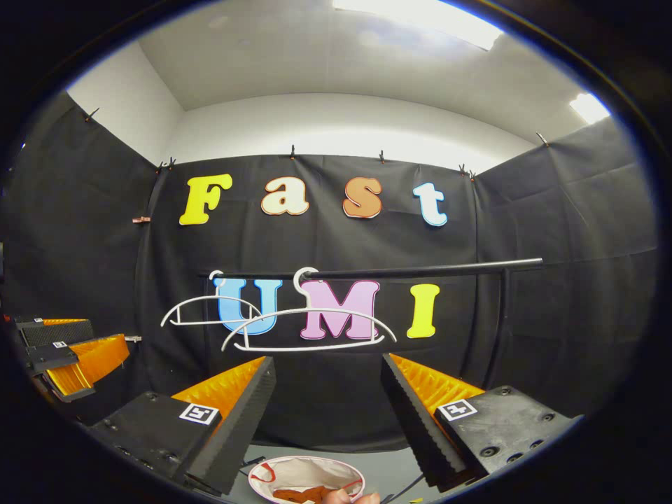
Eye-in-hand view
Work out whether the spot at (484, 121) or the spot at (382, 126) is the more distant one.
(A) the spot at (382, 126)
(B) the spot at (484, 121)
(B) the spot at (484, 121)

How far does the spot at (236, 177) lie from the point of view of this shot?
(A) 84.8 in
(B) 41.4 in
(B) 41.4 in

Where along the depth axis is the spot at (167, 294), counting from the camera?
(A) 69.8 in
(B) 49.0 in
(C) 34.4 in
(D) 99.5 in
(C) 34.4 in

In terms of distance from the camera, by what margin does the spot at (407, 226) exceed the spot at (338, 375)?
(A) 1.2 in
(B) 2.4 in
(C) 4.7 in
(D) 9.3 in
(D) 9.3 in

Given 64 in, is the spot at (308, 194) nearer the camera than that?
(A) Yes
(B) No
(A) Yes

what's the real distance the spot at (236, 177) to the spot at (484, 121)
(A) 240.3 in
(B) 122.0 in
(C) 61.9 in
(B) 122.0 in

